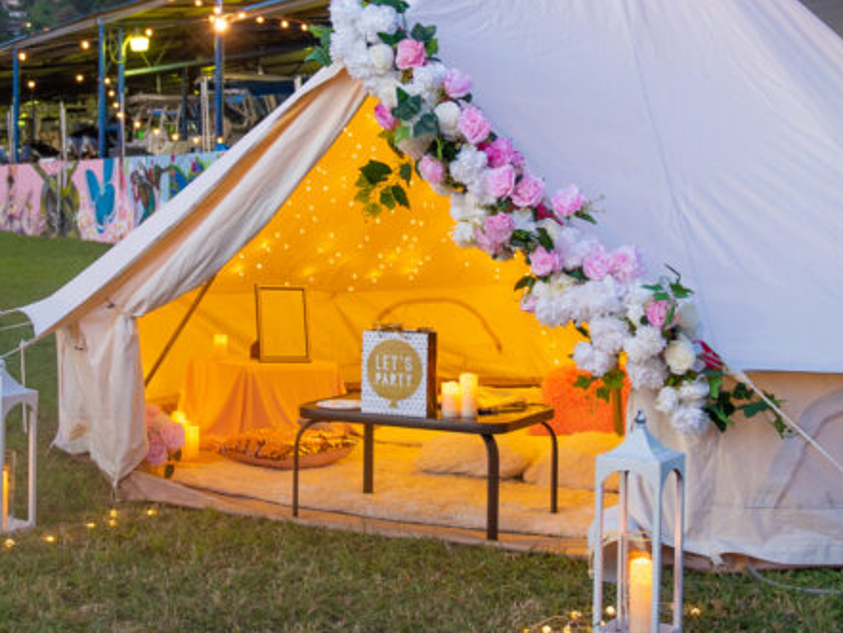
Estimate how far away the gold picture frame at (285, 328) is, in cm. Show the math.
Edge pixels: (282, 286), (282, 362)
Physical size ≈ 38.3 cm
Apparent size = 362 − 286 = 76 px
Focal length ≈ 1290 px
Distance from the camera = focal length × physical size ÷ apparent size = 1290 × 38.3 ÷ 76 = 650.1 cm
